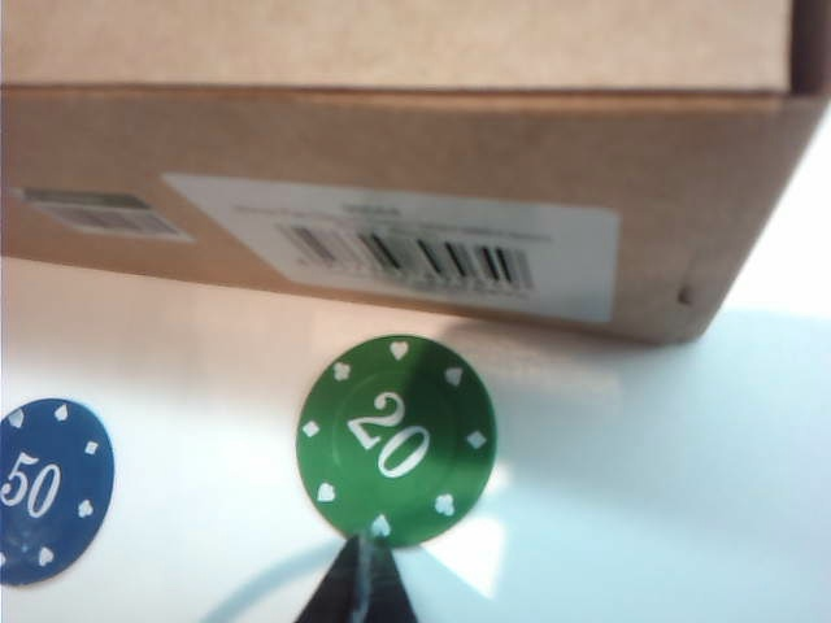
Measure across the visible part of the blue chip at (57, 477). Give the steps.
Real size ≈ 3.6 cm
Edges: (57, 400), (57, 574)
Size in the image = 574 - 400 = 174 px
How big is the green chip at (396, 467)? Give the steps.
Real size ≈ 3.8 cm
Edges: (396, 336), (396, 545)
Size in the image = 545 - 336 = 209 px
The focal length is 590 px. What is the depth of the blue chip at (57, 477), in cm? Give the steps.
Distance = focal length * real size / size in the image = 590 * 3.6 / 174 = 12.2 cm
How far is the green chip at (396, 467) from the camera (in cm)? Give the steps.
Distance = focal length * real size / size in the image = 590 * 3.8 / 209 = 10.7 cm
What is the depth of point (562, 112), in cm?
4.9
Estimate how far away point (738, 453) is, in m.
0.095
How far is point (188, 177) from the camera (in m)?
0.077
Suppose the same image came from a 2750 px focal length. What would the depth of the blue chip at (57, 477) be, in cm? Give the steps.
Distance = focal length * real size / size in the image = 2750 * 3.6 / 174 = 56.9 cm
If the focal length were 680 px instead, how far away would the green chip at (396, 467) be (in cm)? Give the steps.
Distance = focal length * real size / size in the image = 680 * 3.8 / 209 = 12.4 cm
